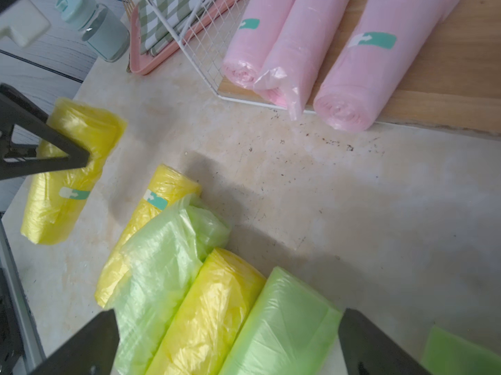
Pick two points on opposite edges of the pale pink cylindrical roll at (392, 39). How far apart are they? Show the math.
True size ≈ 4.4 cm
Edge pixels: (361, 18), (415, 56)
Size in the image = √((415 - 361)² + (56 - 18)²) = 66 px
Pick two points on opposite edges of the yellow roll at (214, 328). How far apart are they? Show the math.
True size ≈ 4.5 cm
Edge pixels: (178, 310), (235, 339)
Size in the image = √((235 - 178)² + (339 - 310)²) = 64 px
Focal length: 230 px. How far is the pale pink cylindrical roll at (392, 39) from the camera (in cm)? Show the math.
Distance = focal length · true size / size in the image = 230 · 4.4 / 66 = 15.3 cm
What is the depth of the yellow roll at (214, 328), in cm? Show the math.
Distance = focal length · true size / size in the image = 230 · 4.5 / 64 = 16.2 cm
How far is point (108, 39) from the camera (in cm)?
43.9
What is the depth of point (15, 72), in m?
0.50
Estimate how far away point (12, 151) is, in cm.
19.8
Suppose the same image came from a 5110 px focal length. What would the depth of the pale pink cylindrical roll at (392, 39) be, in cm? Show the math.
Distance = focal length · true size / size in the image = 5110 · 4.4 / 66 = 340.7 cm
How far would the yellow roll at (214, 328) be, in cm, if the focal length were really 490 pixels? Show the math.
Distance = focal length · true size / size in the image = 490 · 4.5 / 64 = 34.5 cm
